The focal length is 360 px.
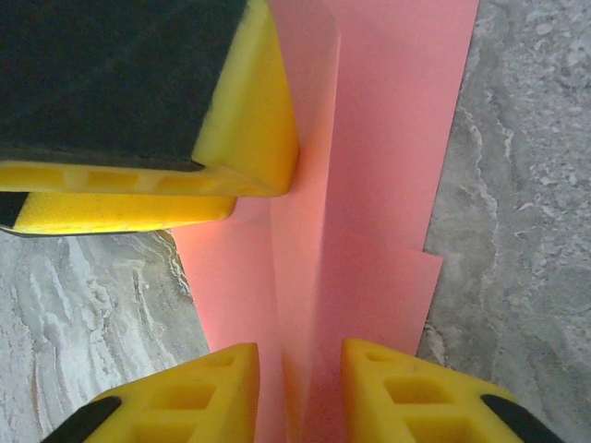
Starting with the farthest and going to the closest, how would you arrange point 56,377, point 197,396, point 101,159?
point 56,377 > point 197,396 > point 101,159

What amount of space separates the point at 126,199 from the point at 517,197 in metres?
0.110

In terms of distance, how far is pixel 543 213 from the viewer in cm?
9.3

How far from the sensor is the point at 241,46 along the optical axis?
0.200 feet

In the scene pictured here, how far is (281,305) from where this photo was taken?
110 mm

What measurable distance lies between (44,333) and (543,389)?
16.8 cm

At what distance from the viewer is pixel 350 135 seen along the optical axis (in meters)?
0.117

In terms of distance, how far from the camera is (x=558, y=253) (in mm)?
90

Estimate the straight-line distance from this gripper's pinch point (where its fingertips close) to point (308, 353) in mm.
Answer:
9

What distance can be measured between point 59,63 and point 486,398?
8.3 cm

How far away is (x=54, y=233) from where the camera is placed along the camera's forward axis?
0.106 meters

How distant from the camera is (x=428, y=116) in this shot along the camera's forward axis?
0.362ft

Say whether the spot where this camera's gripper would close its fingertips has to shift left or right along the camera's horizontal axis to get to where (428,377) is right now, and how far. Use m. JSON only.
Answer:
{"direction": "right", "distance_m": 0.025}

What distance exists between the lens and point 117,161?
0.164ft

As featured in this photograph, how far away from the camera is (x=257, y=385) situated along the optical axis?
9.0 centimetres

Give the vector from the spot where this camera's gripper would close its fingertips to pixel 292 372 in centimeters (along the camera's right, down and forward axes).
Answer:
(-0.2, 0.8, 0.9)

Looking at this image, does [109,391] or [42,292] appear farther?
[42,292]

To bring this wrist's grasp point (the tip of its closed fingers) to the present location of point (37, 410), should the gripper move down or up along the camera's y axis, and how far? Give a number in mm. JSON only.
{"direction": "down", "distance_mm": 35}

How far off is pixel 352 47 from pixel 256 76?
0.253 feet

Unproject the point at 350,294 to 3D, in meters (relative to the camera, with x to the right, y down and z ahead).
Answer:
(0.015, 0.021, 0.103)

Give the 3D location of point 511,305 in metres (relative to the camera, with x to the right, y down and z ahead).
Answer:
(0.054, 0.021, 0.090)

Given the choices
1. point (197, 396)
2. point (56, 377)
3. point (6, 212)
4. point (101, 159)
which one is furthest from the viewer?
point (56, 377)

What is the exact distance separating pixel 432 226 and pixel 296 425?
67 mm

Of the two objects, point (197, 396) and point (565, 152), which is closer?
point (197, 396)

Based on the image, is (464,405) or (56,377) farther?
(56,377)

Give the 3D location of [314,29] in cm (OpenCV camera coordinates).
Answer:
(0.7, -7.2, 13.4)

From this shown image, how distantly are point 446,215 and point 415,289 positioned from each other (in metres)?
0.023
